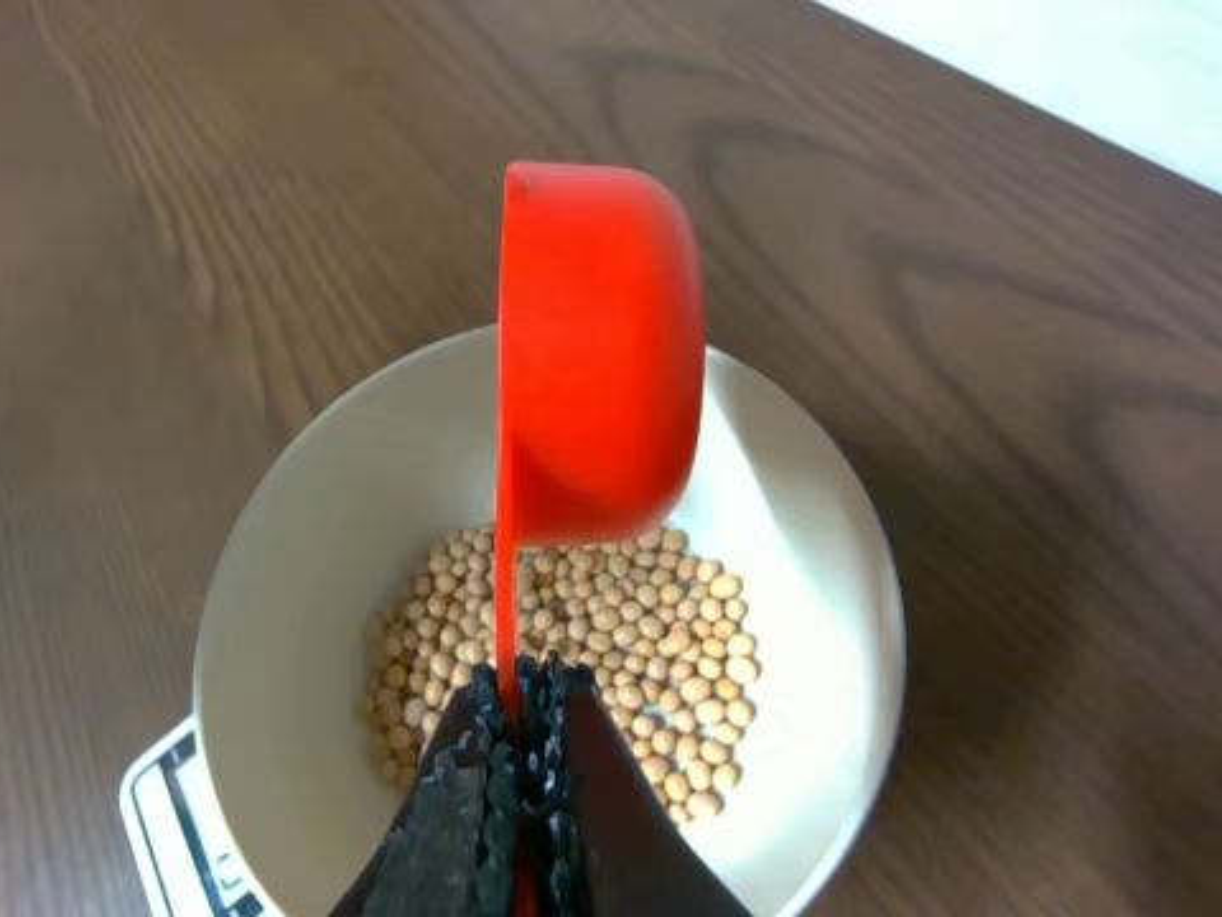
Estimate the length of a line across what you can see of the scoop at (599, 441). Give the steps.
Actual span ≈ 2.6 cm
Endpoints: (500, 440), (693, 443)
Span in pixels = √((693 - 500)² + (443 - 440)²) = 193 px
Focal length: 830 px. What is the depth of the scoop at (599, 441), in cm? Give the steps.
Depth = focal length · actual span / span in pixels = 830 · 2.6 / 193 = 11.2 cm
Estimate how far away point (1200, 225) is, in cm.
30.6
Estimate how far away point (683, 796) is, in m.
0.217
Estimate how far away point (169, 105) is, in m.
0.535
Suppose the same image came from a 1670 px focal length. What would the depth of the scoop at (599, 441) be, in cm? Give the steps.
Depth = focal length · actual span / span in pixels = 1670 · 2.6 / 193 = 22.5 cm
